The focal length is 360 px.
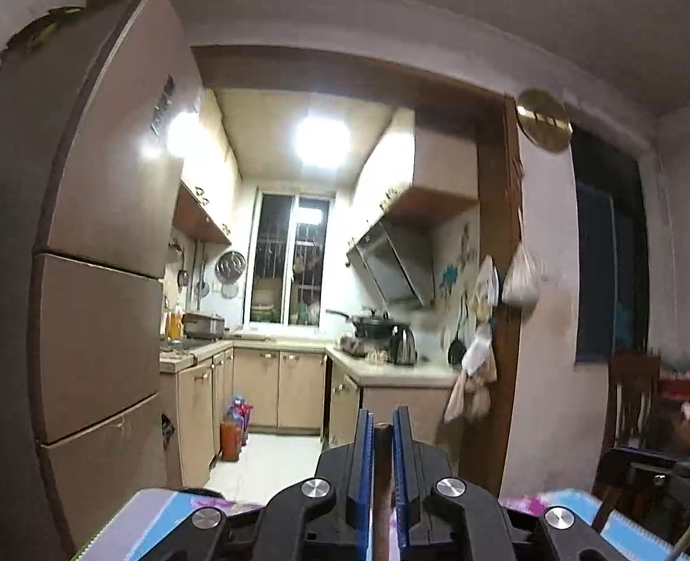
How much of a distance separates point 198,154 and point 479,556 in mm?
2178

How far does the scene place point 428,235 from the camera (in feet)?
7.469

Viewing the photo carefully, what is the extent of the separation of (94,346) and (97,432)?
0.192 metres

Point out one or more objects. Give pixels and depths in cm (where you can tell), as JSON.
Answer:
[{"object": "thin brown wooden utensil handle", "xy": [381, 544]}, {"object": "kitchen", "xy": [296, 336]}, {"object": "tall fridge", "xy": [93, 278], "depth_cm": 63.1}, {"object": "wooden chair", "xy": [628, 405], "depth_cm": 132.4}]

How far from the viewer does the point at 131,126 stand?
688 mm

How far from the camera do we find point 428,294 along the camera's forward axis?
2202 mm

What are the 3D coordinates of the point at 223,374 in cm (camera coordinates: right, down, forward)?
(-86.5, 63.6, 234.3)

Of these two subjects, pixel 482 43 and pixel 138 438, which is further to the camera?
pixel 482 43

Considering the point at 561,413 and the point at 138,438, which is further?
the point at 561,413

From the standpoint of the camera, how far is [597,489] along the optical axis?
125.6 centimetres

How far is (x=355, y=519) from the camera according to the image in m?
0.068

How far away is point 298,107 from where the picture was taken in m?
2.132

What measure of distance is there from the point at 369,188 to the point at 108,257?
2137mm

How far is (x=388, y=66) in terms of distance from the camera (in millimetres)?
1337

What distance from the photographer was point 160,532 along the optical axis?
332 mm

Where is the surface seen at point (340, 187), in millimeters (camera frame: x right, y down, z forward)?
(-52, -938, 3517)

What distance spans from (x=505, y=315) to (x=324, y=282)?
232.0cm

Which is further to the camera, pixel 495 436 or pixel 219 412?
pixel 219 412
